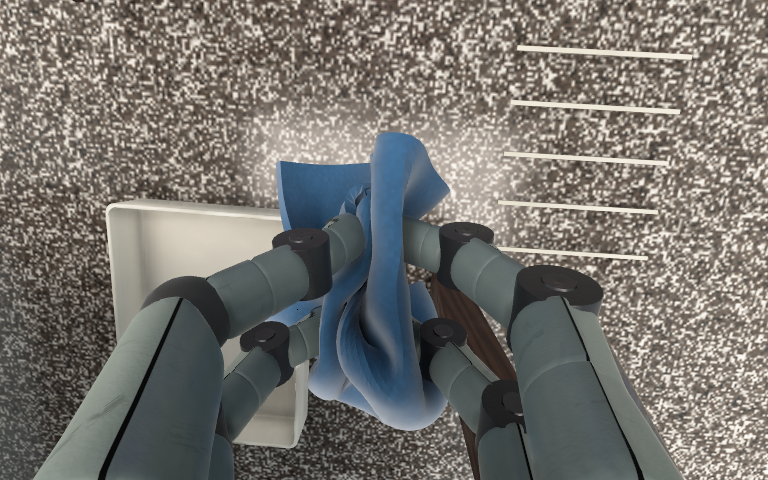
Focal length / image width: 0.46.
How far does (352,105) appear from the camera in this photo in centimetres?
68.9

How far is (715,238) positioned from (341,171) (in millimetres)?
867

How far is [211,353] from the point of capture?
6.6cm

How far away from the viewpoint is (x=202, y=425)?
0.05m

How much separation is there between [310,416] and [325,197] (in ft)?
2.62

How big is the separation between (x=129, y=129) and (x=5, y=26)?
278mm

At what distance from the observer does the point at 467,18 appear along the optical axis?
65.1 centimetres

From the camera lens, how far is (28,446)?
87.9 cm

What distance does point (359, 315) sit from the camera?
0.447 feet

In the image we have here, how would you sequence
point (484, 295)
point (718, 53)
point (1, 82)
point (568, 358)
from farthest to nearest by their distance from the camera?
point (1, 82), point (718, 53), point (484, 295), point (568, 358)

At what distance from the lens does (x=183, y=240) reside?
74.8 cm

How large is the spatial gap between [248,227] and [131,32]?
0.41m

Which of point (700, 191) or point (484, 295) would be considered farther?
point (700, 191)

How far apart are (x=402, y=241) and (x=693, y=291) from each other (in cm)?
89.4

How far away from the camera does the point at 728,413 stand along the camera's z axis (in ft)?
2.62

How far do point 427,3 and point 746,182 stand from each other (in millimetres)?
686

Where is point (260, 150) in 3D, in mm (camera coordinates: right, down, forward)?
(-240, -174, 712)

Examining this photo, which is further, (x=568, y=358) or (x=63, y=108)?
(x=63, y=108)

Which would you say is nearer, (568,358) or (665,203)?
(568,358)

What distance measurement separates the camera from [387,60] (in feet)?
2.20

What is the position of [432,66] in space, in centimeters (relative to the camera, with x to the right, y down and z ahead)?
(8.9, -31.7, 67.0)

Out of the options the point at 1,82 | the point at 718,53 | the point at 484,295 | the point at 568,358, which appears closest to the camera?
the point at 568,358

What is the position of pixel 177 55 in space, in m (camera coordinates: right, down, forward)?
(-0.384, -0.343, 0.681)
